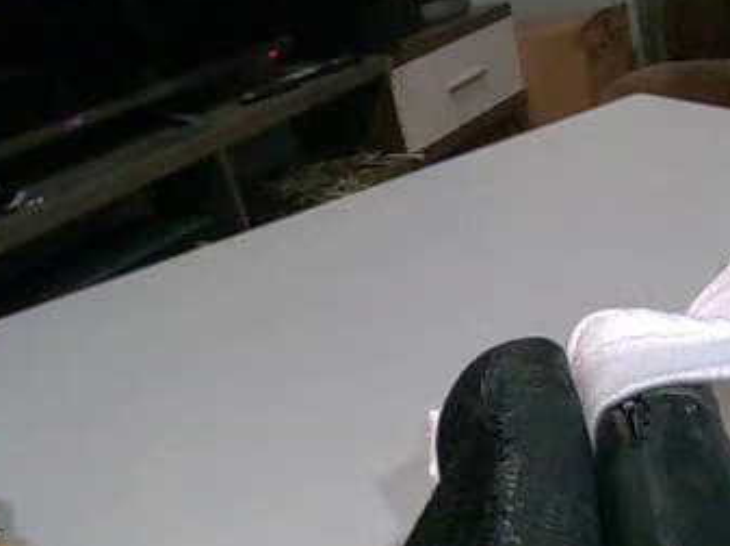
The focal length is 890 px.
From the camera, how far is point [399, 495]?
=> ~37.1 centimetres
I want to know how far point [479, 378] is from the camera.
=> ~8.4 centimetres
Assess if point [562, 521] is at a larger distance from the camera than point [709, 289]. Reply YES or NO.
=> NO
